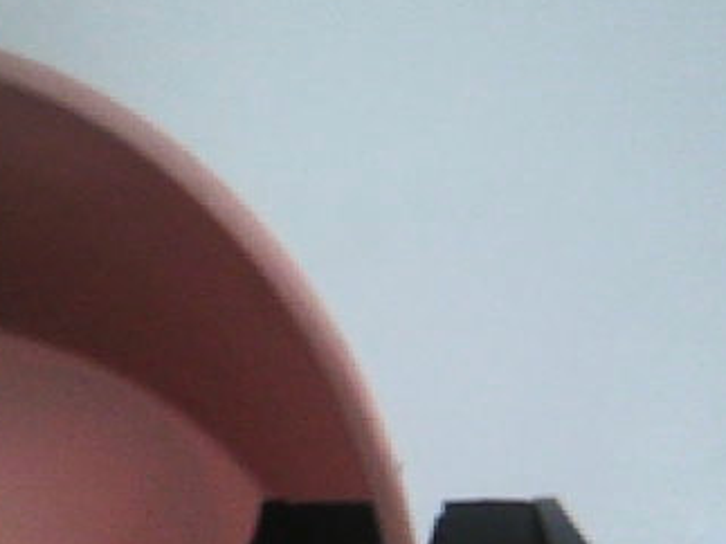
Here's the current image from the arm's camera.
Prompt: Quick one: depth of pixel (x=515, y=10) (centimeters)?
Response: 35.8 cm

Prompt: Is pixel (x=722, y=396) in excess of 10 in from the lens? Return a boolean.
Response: true

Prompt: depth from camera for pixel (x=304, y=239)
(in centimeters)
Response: 32.8 cm

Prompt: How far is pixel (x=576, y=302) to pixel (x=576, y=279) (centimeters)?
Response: 0.7 cm

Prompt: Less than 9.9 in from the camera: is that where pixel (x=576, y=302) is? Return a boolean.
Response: false

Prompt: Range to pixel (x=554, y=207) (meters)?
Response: 0.361 m

